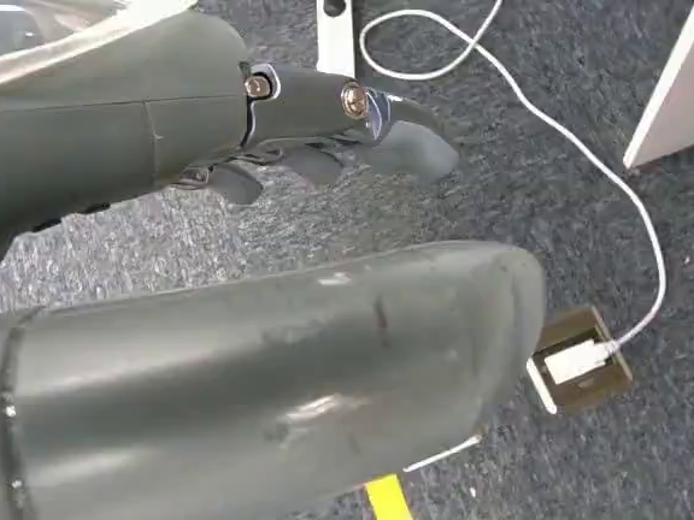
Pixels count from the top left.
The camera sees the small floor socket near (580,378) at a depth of 69.1 centimeters.
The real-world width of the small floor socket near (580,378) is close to 10.1 centimeters.
